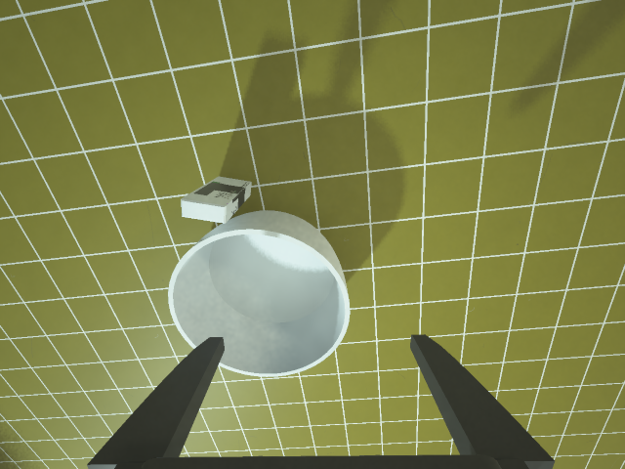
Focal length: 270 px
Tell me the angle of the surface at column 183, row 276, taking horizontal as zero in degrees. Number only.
89
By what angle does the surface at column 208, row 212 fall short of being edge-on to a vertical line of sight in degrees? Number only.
90
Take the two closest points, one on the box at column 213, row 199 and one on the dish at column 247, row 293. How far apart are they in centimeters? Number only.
0.7
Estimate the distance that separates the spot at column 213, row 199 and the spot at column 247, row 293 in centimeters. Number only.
11.2
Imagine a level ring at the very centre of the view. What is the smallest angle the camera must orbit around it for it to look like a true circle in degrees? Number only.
24
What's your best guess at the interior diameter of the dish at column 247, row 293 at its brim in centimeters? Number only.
11.6
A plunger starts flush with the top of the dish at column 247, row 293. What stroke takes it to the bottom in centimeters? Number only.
5.0
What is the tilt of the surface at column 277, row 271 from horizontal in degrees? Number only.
0
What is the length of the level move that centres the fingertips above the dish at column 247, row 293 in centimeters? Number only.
4.0
